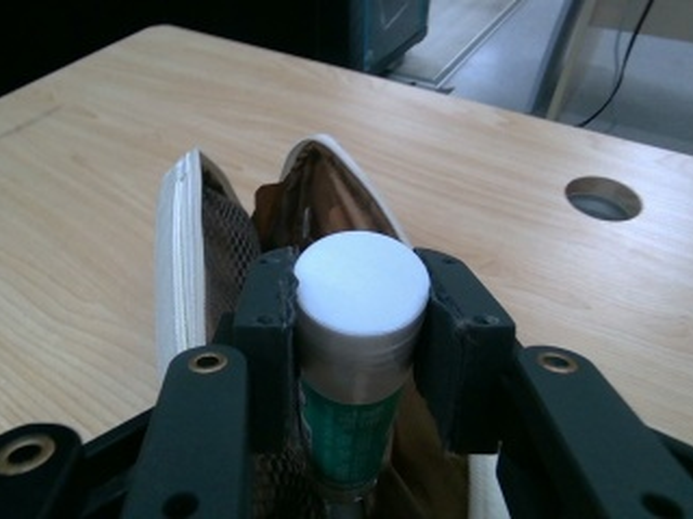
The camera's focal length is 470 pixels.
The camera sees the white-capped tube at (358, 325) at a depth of 3 in.
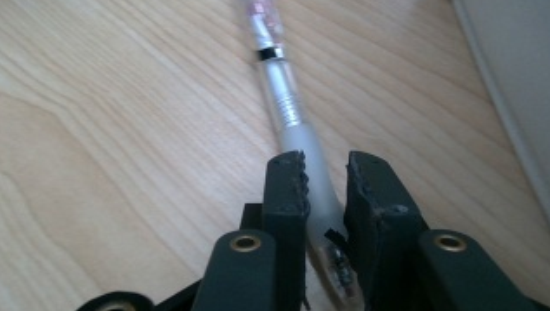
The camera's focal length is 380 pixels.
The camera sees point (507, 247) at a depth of 4 in.
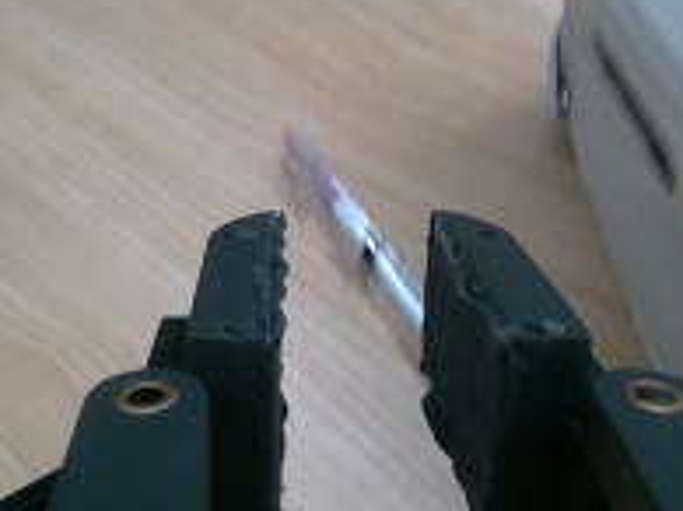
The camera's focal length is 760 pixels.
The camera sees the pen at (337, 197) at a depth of 9 in.
